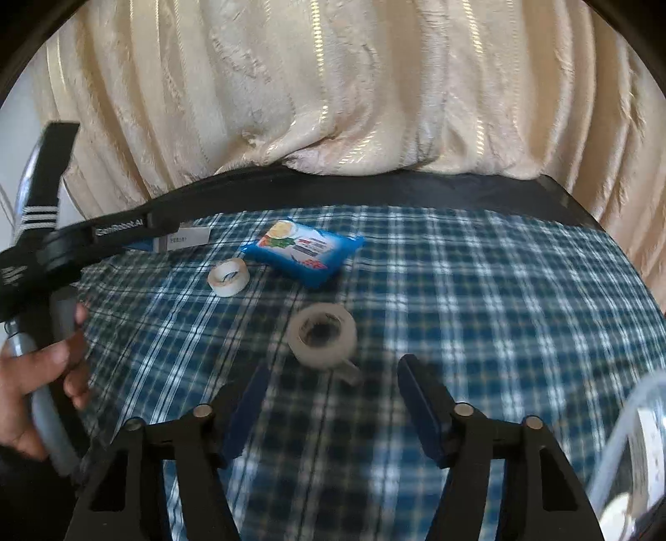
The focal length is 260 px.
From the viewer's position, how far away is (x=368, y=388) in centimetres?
14.1

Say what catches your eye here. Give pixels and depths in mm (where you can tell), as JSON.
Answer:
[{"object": "packet", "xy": [304, 252], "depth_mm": 201}, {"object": "smaller white roll", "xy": [228, 277], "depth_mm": 213}, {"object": "clear tape roll", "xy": [323, 339]}]

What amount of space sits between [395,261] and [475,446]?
17.1cm

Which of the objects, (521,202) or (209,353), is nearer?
(209,353)

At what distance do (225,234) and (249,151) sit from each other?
188 millimetres

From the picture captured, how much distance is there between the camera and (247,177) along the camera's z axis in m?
0.383

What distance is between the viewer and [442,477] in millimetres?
99

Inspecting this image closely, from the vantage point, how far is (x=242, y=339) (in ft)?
0.576

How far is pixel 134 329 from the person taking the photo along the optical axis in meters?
0.195

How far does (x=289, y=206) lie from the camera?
30.1cm

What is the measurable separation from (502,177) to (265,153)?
1.242 feet

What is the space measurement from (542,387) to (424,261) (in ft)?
0.454

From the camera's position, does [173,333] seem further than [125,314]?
No

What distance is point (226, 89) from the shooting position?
0.886 feet

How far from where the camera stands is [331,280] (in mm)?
204

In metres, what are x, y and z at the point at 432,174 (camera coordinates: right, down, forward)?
(0.143, -0.172, 0.326)

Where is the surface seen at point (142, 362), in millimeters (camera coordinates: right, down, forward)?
(-163, 59, 168)
